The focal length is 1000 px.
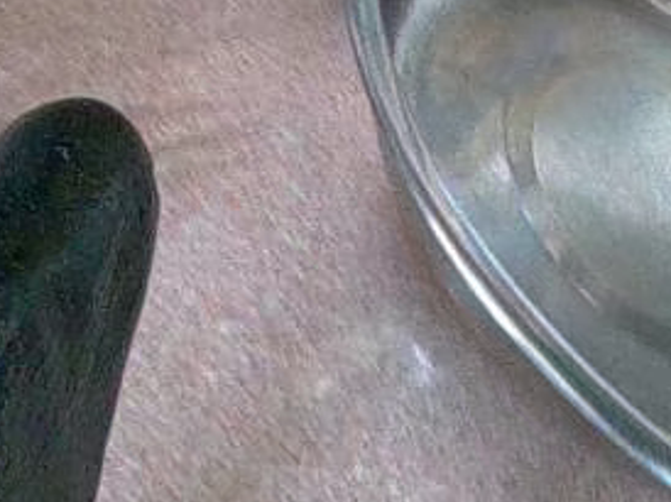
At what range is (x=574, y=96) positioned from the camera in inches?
7.67

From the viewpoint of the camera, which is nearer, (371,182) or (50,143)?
(50,143)

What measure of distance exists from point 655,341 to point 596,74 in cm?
5.9

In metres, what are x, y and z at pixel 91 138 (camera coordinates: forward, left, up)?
(0.090, 0.022, 0.010)

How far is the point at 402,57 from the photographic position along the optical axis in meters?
0.176

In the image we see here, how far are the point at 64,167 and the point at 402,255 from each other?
3.25 inches

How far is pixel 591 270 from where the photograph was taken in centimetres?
17.6

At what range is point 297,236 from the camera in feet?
0.503

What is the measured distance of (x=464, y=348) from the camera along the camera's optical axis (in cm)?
15.7

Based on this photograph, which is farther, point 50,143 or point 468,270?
point 468,270

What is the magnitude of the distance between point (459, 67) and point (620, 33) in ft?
0.157

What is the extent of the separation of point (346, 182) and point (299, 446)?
4.5cm

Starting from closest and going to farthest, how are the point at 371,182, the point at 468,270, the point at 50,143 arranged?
the point at 50,143
the point at 468,270
the point at 371,182

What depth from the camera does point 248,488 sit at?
0.132 meters

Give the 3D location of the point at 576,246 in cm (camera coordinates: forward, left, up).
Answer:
(17.7, -4.4, 0.1)

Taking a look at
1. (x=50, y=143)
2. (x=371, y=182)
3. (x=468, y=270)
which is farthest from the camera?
(x=371, y=182)

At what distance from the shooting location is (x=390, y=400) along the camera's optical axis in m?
0.147

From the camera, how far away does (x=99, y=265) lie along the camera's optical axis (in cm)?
8.3

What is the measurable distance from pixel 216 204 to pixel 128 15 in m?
0.037

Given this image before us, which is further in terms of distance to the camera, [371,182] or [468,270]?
[371,182]

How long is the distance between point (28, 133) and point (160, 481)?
5.5 centimetres

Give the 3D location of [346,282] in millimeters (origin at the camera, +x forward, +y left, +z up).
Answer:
(153, -2, -5)

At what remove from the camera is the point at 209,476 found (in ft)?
0.429
